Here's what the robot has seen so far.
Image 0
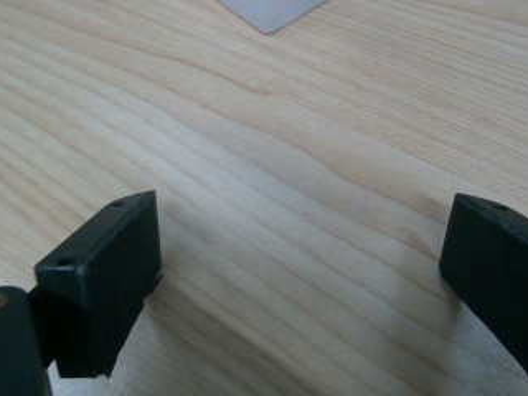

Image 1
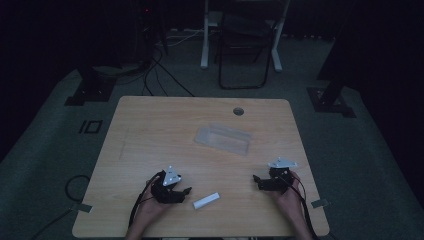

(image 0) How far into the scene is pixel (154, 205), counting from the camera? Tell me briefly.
Around 8.8 centimeters.
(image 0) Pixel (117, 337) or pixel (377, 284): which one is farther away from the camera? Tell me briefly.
Pixel (377, 284).
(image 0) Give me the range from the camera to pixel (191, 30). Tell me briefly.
Roughly 14.7 centimeters.
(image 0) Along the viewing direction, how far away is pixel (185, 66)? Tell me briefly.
13.8 centimeters, roughly.
